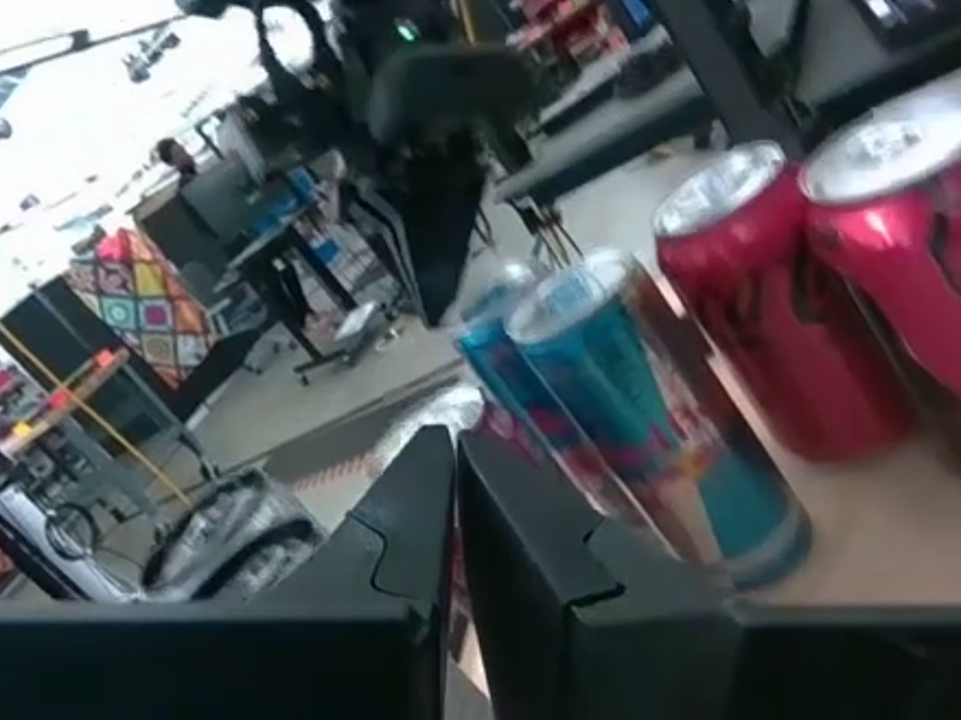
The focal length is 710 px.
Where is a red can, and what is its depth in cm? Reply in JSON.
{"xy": [769, 303], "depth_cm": 24.3}
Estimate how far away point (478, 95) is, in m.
0.262
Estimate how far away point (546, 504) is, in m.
0.077
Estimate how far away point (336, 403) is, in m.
3.888
